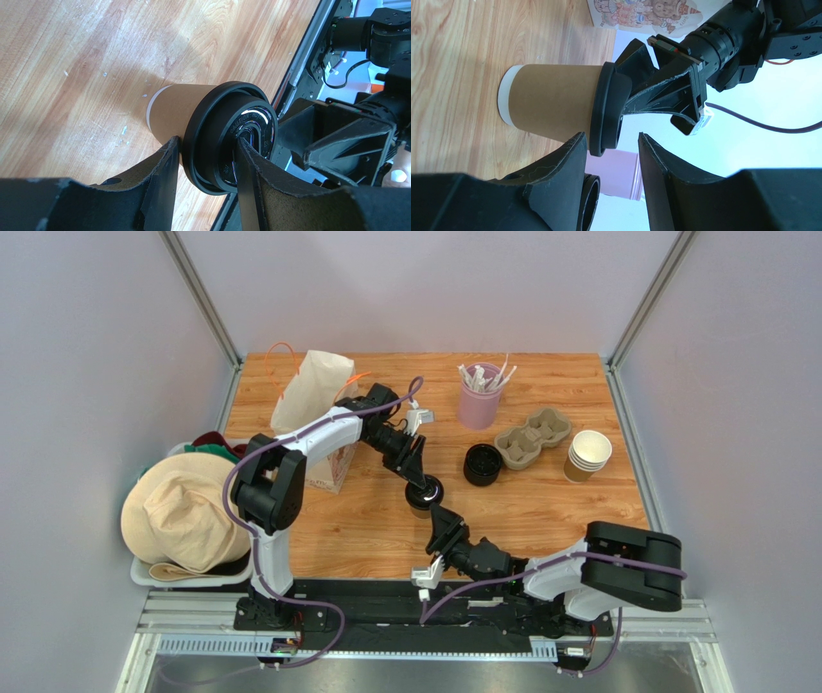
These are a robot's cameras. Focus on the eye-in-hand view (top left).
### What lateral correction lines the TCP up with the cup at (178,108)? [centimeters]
2.2 cm to the left

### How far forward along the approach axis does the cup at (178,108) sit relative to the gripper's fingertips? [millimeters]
about 24 mm

